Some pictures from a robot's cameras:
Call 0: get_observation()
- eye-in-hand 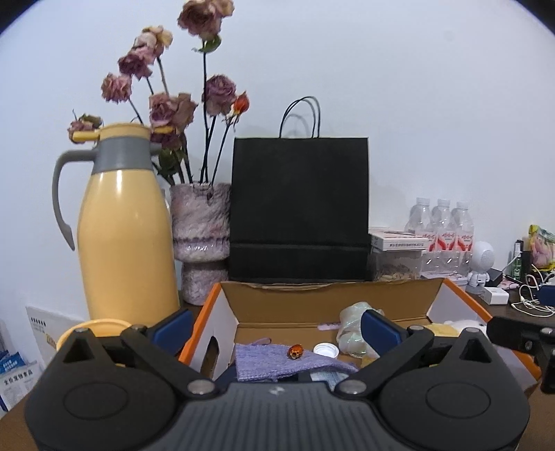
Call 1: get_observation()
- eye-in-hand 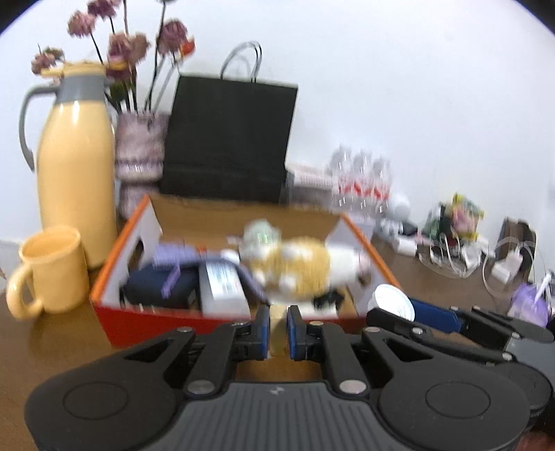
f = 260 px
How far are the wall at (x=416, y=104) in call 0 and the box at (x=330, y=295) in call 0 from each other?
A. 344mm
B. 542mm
B
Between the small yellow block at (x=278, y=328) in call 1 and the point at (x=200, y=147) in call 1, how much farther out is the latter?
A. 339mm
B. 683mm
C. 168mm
A
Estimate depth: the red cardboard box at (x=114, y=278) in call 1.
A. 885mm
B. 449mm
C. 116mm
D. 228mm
D
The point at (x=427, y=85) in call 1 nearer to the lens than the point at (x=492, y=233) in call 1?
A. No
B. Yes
B
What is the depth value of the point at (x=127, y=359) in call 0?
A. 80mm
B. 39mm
A
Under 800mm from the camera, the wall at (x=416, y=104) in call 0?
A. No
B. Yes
B
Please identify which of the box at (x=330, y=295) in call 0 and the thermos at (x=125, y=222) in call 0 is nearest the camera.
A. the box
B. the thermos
B
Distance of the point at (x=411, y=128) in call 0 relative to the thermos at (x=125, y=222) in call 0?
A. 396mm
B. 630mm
B
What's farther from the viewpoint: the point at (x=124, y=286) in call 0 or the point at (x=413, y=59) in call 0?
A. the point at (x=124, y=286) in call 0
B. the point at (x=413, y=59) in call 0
B
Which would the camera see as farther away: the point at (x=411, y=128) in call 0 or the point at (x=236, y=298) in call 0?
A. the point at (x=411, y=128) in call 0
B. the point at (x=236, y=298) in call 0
A
